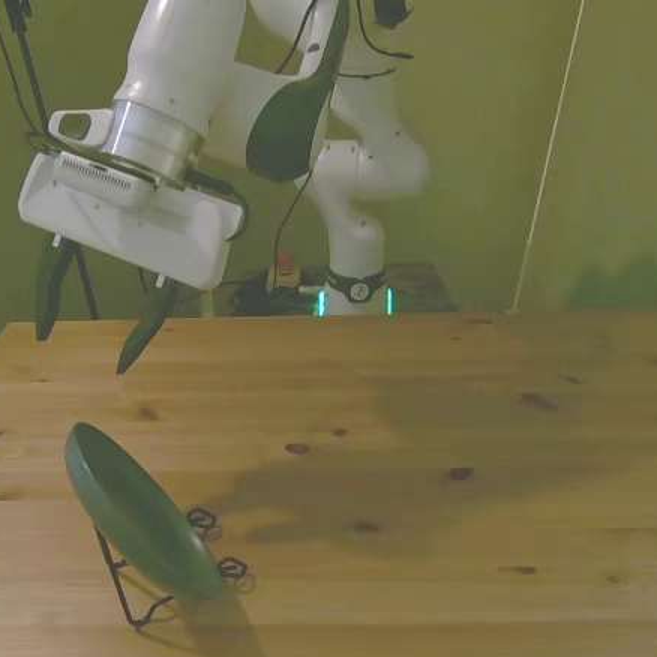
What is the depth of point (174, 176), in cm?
50.5
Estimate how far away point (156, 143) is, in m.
0.487
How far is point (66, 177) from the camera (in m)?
0.529
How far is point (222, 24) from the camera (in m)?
0.487
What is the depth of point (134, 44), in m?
0.490
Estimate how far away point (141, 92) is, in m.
0.483
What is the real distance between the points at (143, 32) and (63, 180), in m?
0.143
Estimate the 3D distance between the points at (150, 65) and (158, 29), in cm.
2.8
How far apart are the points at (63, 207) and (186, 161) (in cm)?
12.0
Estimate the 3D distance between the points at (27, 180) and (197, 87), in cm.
17.5
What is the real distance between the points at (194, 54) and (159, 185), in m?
0.108
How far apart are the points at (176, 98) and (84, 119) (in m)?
0.083
